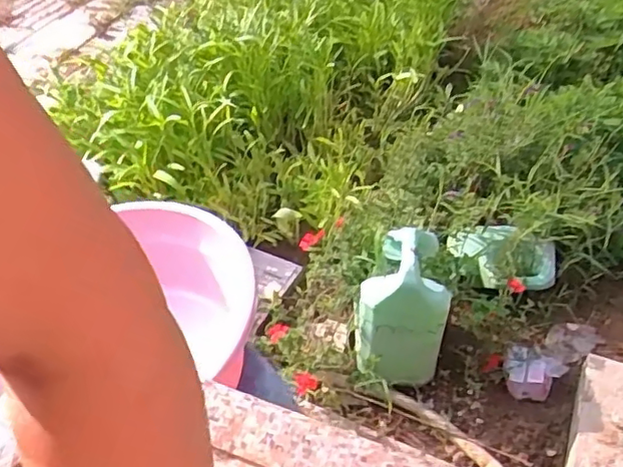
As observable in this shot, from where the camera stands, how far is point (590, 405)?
1085 millimetres

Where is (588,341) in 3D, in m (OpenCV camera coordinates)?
(0.577, 0.224, 1.279)

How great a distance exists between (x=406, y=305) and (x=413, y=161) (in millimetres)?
499

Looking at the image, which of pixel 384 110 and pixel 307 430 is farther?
pixel 384 110

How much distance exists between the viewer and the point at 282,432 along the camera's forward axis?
0.35 metres

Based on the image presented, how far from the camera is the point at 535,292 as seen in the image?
1.31 m

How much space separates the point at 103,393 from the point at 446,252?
111.3 centimetres

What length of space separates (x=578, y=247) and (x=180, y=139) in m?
0.96

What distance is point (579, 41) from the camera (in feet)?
6.27

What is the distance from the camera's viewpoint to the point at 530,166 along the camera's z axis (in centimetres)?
139.9

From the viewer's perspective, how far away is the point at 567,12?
2.20 metres

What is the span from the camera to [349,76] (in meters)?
1.93

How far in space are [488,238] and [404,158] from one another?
1.048 ft

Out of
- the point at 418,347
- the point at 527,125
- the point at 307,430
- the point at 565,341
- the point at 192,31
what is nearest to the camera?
the point at 307,430

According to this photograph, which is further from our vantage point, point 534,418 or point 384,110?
point 384,110

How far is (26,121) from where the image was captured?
18.8cm

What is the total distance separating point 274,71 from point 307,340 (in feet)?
2.85

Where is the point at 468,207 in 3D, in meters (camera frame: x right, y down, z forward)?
(0.345, -0.056, 1.350)

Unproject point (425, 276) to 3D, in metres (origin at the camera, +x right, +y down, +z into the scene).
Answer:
(0.212, 0.079, 1.145)

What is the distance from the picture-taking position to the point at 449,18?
223.8 cm

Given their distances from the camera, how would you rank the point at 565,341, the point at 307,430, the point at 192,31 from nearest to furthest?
the point at 307,430
the point at 565,341
the point at 192,31

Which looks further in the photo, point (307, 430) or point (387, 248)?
point (387, 248)

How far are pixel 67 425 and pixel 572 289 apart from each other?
4.139ft
